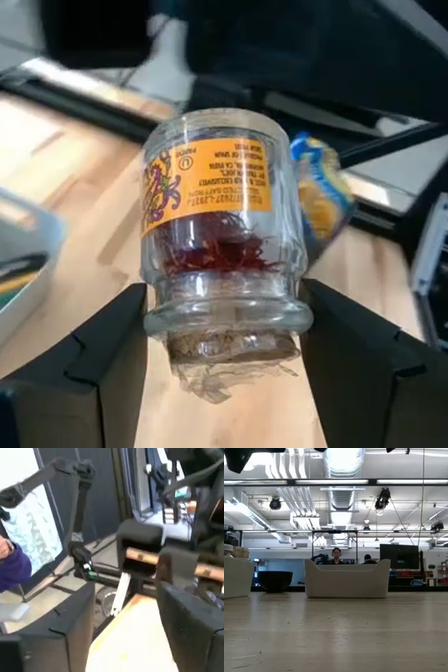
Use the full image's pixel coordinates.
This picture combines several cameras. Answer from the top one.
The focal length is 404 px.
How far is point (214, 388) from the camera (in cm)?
9.9
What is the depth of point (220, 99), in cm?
58.0
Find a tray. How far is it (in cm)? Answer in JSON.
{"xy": [18, 230], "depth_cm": 40.1}
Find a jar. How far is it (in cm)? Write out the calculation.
Position in the image: (220, 224)
Edge pixels: (204, 110), (235, 385)
Span in the image = √((235 − 204)² + (385 − 110)²) = 277 px
Real span ≈ 6.6 cm
Depth = focal length × real span ÷ span in the image = 404 × 6.6 ÷ 277 = 9.6 cm
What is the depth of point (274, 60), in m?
0.112
